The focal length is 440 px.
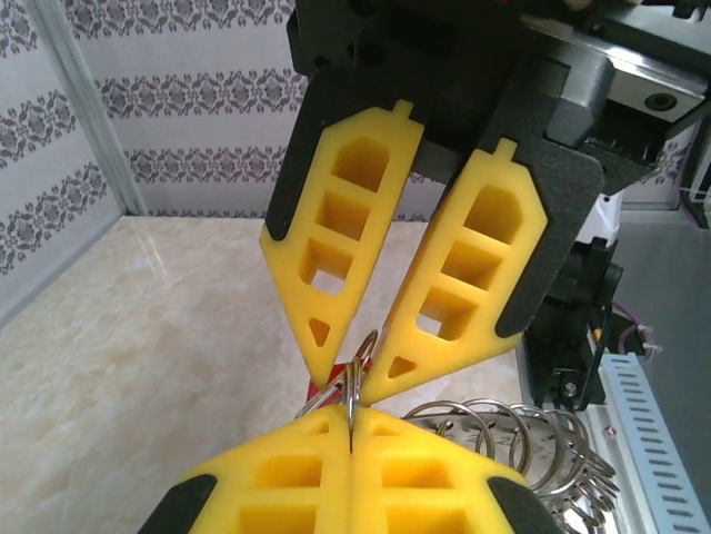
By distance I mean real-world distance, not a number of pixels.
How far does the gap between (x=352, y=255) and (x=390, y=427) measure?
0.036 meters

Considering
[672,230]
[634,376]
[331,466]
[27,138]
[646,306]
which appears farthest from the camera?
[27,138]

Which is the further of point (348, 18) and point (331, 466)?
point (348, 18)

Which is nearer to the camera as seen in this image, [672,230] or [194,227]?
[672,230]

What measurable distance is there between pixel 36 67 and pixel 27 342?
1.476 feet

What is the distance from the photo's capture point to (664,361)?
0.474m

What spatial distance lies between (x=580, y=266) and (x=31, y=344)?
2.255 feet

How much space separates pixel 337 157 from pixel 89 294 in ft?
2.298

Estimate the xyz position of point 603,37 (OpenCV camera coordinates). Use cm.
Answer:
(5.6, -5.1, 9.4)

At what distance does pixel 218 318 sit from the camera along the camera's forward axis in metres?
0.599

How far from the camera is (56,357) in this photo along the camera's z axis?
1.859ft

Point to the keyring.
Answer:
(500, 428)

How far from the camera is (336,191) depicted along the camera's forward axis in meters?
0.095

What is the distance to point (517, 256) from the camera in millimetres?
92

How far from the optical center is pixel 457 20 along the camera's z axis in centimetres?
9.1

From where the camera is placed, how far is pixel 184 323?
1.958 feet

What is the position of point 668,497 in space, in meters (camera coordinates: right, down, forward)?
(0.273, 0.193, 0.369)

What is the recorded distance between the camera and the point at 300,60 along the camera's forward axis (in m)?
0.122
